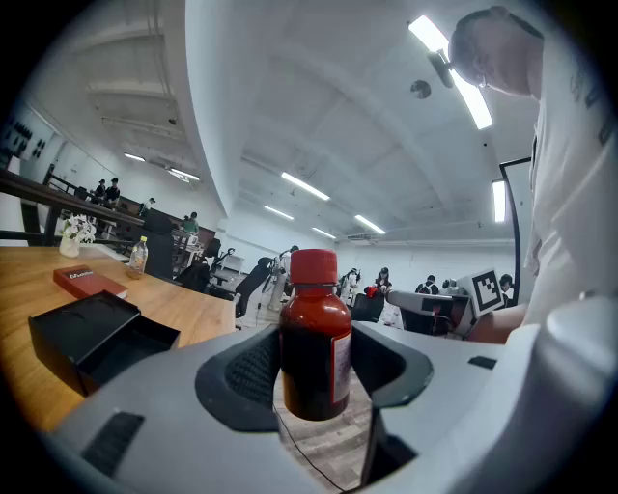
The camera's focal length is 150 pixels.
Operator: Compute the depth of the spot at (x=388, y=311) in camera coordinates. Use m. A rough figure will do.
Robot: Depth: 4.4 meters.
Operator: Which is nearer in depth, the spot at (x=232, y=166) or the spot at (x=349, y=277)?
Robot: The spot at (x=232, y=166) is nearer the lens.
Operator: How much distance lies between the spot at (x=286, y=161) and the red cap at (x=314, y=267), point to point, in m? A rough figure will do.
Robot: approx 4.0 meters
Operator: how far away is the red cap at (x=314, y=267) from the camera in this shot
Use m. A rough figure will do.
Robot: About 0.1 meters from the camera.
